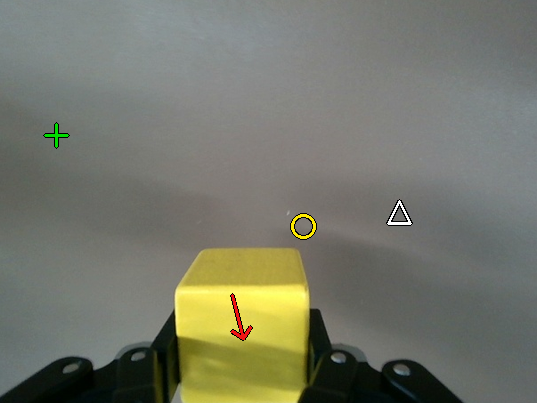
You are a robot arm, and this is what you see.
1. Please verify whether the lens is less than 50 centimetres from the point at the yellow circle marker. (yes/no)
Yes.
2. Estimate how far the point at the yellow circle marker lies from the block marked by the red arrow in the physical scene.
17.4 centimetres or so.
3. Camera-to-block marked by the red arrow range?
Roughly 12.9 centimetres from the viewpoint.
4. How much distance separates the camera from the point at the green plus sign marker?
30.3 centimetres.
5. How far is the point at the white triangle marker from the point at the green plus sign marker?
Somewhere around 30.3 centimetres.
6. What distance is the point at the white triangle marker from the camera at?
28.3 centimetres or so.
